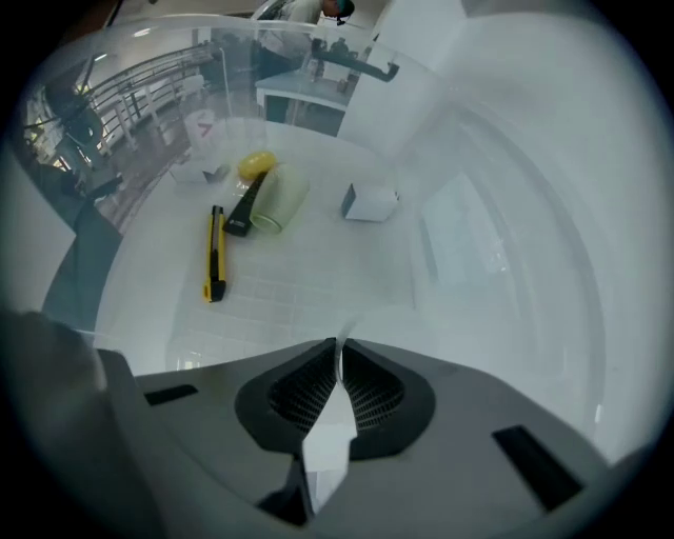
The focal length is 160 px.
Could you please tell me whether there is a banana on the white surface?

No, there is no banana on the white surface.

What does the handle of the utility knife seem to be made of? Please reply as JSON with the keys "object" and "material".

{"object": "utility knife handle", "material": "plastic"}

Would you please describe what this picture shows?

A wide-angle view from a gripper shows a white surface holding a utility knife, a pale cup, a dark elongated object, a yellow rounded object and some white box-like items, with railings and furniture in the background.

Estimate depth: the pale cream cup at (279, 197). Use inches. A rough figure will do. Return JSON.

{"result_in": 9}

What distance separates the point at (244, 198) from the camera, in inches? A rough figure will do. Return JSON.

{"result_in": 10}

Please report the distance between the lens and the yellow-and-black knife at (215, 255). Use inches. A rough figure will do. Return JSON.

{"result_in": 8}

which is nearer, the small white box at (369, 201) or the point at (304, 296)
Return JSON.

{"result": "point at (304, 296)"}

